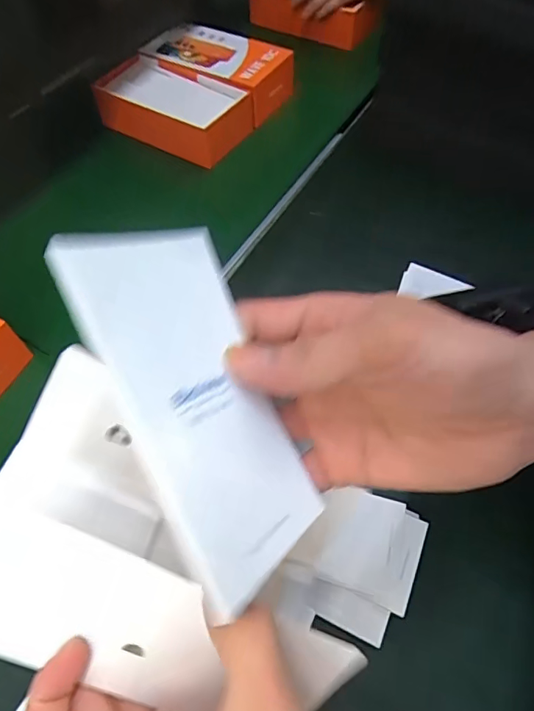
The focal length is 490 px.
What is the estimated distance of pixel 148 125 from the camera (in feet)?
1.982

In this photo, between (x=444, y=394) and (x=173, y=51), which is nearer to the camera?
(x=444, y=394)

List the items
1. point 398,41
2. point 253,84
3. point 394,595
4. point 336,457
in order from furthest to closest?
point 253,84, point 398,41, point 394,595, point 336,457

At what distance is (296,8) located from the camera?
2.418 feet

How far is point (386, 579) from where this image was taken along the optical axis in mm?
329

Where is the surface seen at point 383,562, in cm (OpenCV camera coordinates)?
(8.0, 14.2, 33.3)

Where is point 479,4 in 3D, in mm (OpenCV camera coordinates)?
(186, -308, 427)

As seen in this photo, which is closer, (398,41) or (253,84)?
(398,41)

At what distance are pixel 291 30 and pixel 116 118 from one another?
0.363 m

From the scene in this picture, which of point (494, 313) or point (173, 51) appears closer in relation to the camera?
point (494, 313)

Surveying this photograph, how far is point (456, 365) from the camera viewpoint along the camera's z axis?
0.168 m

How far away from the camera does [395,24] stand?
0.497 meters

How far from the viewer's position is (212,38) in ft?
2.242

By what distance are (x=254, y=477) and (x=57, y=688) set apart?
0.119 meters

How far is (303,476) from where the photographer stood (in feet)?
0.635

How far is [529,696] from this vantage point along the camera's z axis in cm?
32.4

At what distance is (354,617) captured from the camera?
0.335 m

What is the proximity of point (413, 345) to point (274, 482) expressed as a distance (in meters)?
0.071

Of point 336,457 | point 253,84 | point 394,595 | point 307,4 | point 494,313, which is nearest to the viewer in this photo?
point 336,457

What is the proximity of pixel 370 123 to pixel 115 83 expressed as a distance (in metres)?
0.329

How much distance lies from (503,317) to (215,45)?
0.628 m

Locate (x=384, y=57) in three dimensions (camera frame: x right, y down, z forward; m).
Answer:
(0.133, -0.337, 0.551)
